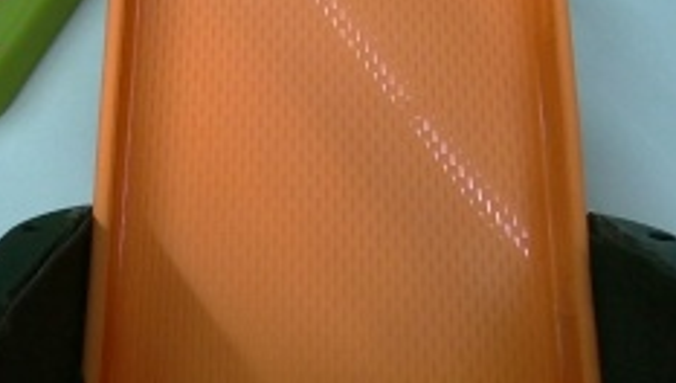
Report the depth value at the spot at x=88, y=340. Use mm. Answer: It's 79 millimeters away.
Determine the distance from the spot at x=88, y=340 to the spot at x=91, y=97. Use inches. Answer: The distance is about 4.1 inches.
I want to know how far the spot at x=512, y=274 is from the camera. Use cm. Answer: Somewhere near 8.9 centimeters.
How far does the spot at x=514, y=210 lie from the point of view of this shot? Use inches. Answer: Maybe 3.6 inches.
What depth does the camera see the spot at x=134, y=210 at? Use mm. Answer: 85 millimeters.
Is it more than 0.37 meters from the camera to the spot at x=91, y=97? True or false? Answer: False
